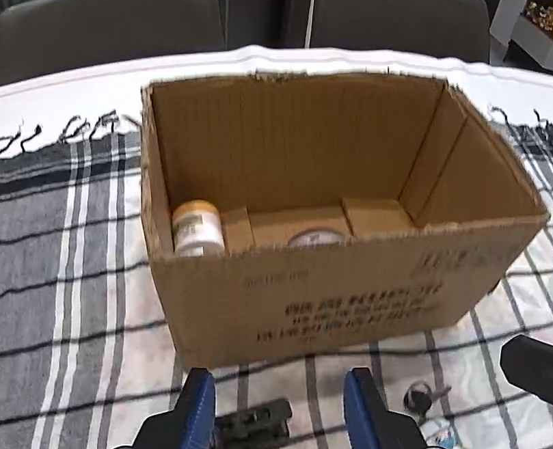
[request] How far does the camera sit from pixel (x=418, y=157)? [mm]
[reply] 368 millimetres.
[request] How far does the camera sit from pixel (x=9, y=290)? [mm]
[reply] 323 millimetres.
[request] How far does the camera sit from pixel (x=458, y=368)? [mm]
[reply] 311 millimetres.
